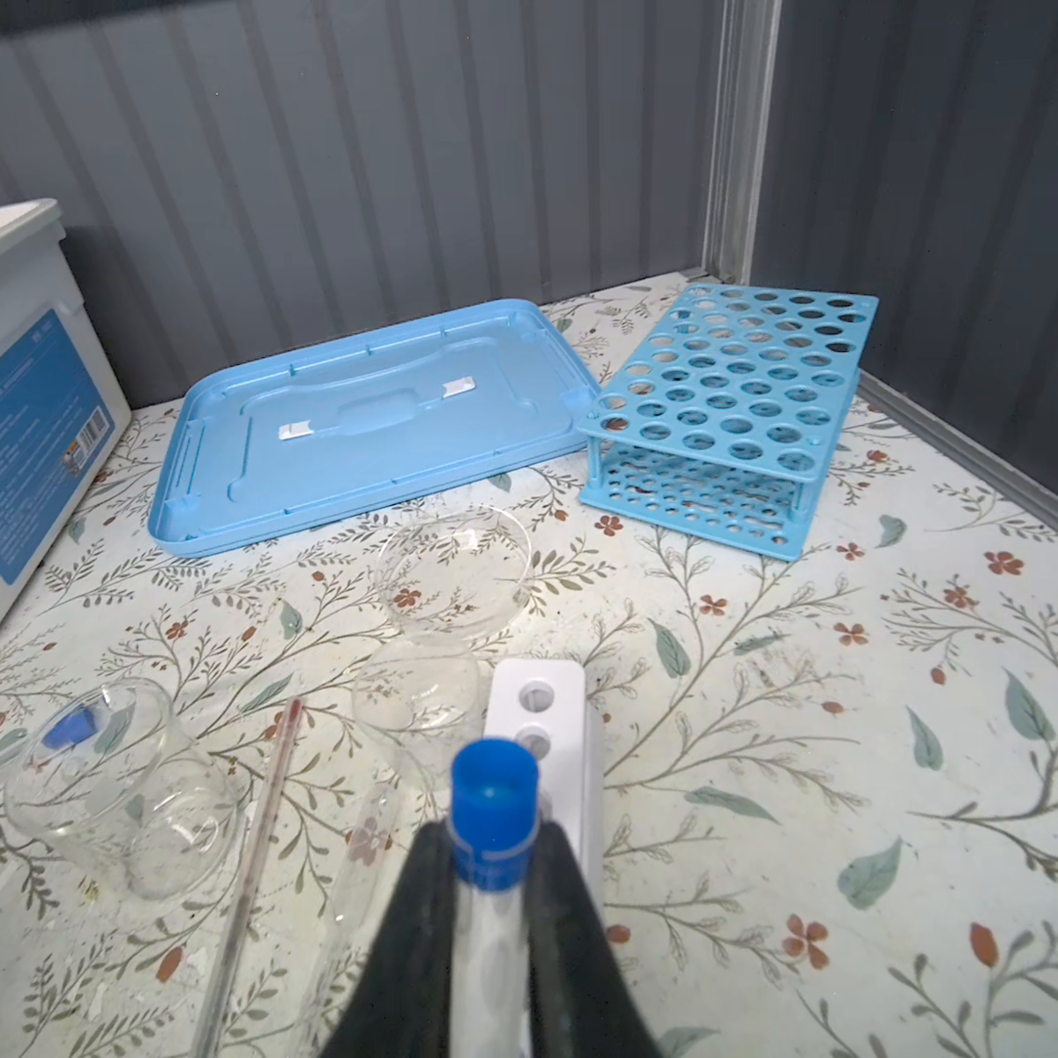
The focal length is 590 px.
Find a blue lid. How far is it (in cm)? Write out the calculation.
Position in the image: (497, 773)
Edges: (451, 814), (537, 814)
Apparent size = 537 - 451 = 86 px
Physical size: about 1.2 cm
Depth = focal length * physical size / apparent size = 590 * 1.2 / 86 = 8.2 cm
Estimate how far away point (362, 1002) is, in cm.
6.1
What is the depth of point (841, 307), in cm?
40.5
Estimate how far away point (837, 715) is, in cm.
25.5
